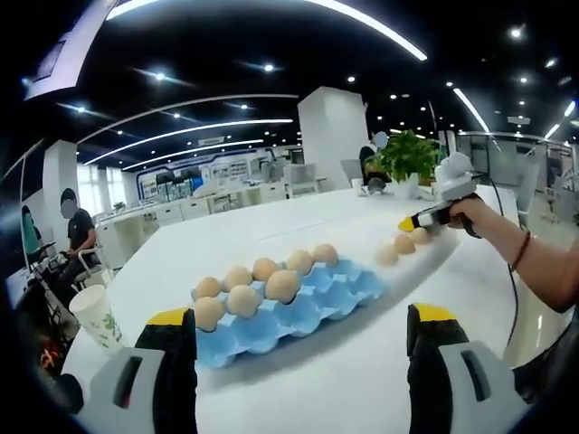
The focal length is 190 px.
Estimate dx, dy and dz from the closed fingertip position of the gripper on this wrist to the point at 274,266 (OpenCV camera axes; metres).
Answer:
(-0.030, 0.015, 0.140)

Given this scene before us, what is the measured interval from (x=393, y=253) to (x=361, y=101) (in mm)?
4404

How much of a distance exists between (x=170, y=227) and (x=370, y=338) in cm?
100.4

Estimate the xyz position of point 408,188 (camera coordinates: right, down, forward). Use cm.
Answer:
(54.4, -15.4, 82.2)

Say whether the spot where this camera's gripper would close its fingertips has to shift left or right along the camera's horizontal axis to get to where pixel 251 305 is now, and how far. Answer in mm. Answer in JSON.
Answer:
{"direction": "left", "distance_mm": 46}

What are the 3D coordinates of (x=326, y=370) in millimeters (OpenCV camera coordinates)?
(27, 140, 137)

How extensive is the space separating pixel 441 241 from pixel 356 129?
3.905 m

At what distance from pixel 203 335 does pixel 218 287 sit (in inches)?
3.09

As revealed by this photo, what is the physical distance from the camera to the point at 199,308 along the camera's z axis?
172mm

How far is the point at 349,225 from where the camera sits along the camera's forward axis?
552mm

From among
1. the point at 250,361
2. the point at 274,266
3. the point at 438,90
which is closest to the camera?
the point at 250,361

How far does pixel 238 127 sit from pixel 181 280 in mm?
5935

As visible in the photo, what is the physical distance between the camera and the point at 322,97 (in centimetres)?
316.9

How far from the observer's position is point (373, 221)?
0.560 metres

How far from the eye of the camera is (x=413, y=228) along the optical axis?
0.328 meters

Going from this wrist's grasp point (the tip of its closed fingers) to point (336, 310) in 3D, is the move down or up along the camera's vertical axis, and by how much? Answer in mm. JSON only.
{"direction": "down", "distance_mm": 38}

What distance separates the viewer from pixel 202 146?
505.3 cm

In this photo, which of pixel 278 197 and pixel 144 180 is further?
pixel 144 180

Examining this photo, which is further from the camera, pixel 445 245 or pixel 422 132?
pixel 422 132

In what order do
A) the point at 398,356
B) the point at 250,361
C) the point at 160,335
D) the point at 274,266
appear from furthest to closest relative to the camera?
the point at 274,266 > the point at 250,361 > the point at 398,356 > the point at 160,335

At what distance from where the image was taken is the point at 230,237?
0.579m

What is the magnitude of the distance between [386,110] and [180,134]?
611.0cm

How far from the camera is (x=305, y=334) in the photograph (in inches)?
6.47

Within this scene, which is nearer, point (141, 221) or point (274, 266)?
point (274, 266)

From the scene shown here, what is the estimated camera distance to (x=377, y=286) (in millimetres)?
217

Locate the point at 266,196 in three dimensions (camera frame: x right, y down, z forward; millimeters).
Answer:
(-469, -349, 2860)

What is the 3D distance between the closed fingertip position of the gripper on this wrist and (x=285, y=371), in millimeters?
96
